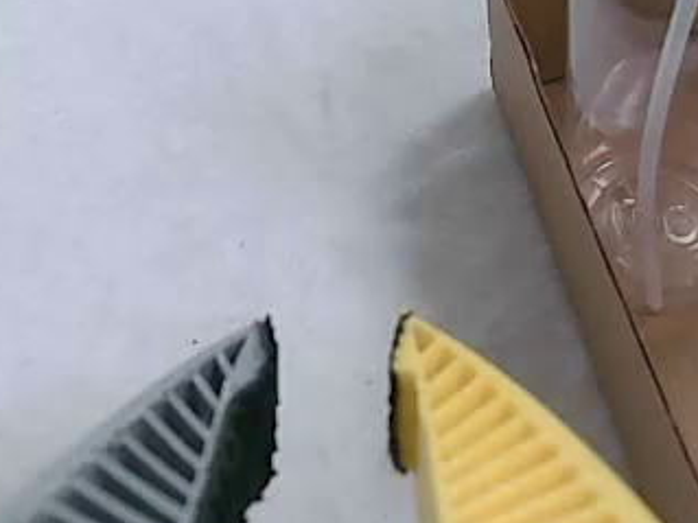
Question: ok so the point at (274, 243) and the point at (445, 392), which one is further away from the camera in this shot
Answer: The point at (274, 243)

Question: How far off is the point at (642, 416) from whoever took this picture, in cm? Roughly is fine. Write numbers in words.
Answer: Seventeen centimetres

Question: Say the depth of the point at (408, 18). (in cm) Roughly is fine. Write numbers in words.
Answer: Twenty-seven centimetres

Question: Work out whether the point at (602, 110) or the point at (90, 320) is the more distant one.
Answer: The point at (90, 320)

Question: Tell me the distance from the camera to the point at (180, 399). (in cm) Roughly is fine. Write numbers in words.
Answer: Twelve centimetres

